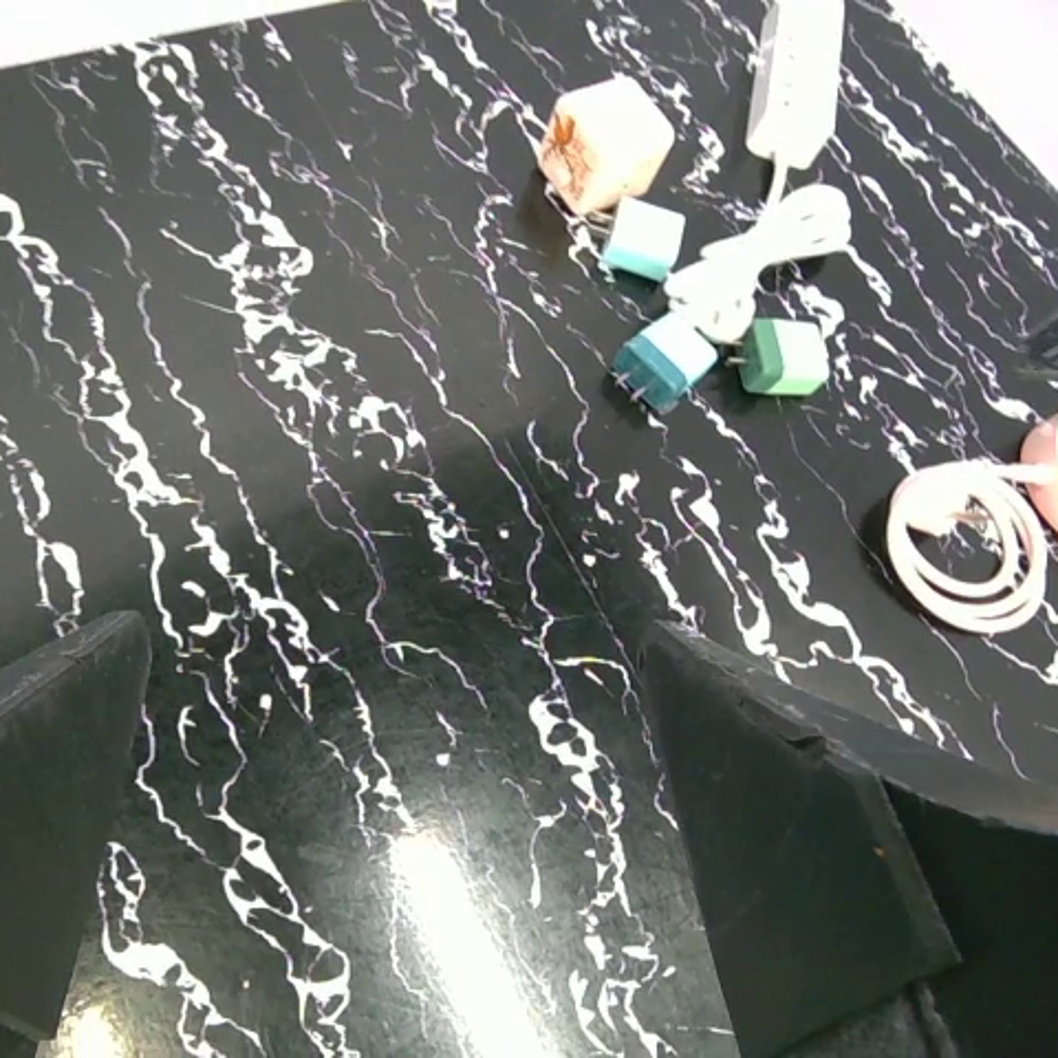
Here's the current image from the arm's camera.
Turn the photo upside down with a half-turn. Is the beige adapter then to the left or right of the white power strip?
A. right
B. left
A

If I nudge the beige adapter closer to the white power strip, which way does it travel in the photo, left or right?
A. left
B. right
B

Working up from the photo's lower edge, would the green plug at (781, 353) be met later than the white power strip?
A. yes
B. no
B

